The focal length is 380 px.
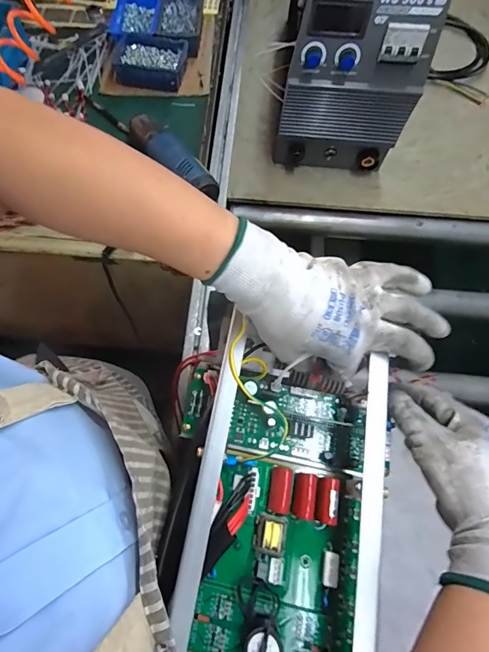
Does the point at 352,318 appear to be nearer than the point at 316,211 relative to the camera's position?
Yes

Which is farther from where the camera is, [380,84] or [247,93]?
[247,93]

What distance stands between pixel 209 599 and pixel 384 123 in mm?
691

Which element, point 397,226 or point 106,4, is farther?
point 106,4

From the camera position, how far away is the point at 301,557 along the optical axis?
0.306m

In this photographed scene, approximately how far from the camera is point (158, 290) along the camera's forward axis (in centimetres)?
76.3

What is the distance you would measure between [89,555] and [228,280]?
183mm

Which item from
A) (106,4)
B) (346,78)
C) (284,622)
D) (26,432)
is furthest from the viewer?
(106,4)

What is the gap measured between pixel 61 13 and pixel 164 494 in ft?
3.795

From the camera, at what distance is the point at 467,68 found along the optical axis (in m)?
0.878

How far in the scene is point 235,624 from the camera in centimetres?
28.4

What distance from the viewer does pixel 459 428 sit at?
311 millimetres

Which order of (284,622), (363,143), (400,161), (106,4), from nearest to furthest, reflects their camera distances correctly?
(284,622)
(363,143)
(400,161)
(106,4)

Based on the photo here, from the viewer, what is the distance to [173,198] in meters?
0.241

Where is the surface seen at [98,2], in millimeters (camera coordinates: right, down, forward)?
(-370, -815, 907)

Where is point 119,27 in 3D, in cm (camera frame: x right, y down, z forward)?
(-29.1, -69.0, 83.6)

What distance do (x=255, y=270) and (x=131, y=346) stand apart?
0.898m

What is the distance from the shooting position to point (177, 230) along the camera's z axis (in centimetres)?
24.3

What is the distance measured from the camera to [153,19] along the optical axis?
0.827 metres

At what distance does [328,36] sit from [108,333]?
803 mm

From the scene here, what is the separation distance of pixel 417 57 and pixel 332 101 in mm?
122

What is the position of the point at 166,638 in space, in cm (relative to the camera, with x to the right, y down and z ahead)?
(-4.3, 16.6, 20.8)

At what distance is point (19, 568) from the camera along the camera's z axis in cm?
18.6
